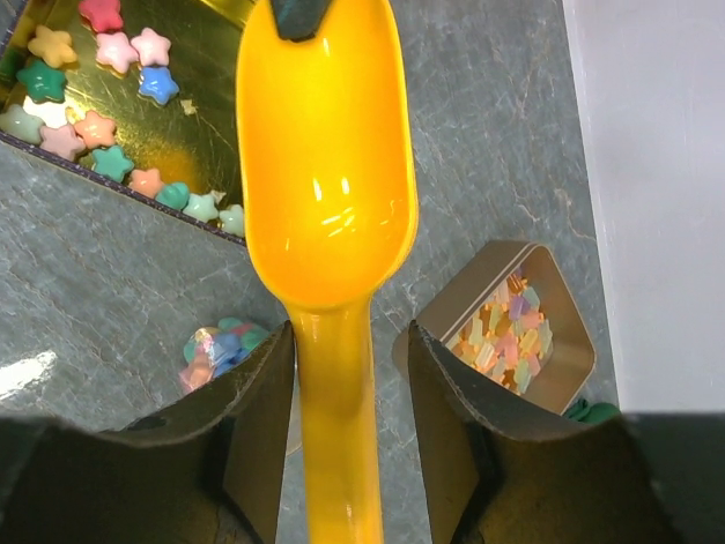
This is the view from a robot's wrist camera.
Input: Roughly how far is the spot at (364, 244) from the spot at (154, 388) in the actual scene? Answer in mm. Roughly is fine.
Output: 258 mm
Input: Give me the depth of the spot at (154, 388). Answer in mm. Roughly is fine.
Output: 328 mm
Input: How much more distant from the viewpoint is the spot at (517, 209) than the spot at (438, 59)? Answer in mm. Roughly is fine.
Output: 75 mm
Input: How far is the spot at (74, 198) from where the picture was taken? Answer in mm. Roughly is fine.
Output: 292 mm
